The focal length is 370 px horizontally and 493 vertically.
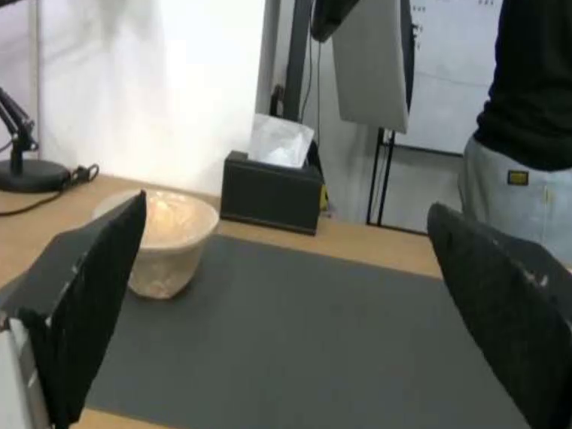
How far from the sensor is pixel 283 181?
2.353 ft

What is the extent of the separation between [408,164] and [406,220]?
323 millimetres

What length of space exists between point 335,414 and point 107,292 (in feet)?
0.934

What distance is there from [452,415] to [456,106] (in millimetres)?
2582

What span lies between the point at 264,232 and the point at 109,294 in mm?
607

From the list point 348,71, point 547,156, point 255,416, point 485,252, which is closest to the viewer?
point 485,252

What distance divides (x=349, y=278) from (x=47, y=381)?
1.792ft

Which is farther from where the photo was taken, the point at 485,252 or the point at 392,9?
the point at 392,9

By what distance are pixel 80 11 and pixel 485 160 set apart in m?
1.172

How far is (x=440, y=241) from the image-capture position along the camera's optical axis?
123 millimetres

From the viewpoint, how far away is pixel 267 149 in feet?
2.480

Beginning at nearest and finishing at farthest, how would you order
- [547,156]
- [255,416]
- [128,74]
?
[255,416] < [128,74] < [547,156]

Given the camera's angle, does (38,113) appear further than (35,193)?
Yes

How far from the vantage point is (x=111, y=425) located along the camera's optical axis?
0.915ft

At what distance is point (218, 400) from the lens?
324 millimetres

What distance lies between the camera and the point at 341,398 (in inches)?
14.06

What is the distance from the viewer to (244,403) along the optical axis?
327 millimetres

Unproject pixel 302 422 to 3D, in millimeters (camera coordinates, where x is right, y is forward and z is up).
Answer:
(14, 322, -137)

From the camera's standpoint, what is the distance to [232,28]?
0.823 m

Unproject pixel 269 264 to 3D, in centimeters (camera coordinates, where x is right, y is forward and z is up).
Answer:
(-2.8, 58.7, -6.0)

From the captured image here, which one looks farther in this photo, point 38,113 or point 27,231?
point 38,113

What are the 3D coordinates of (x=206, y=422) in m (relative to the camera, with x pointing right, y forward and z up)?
(-0.067, 0.301, -0.131)

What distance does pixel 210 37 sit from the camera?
82.6cm
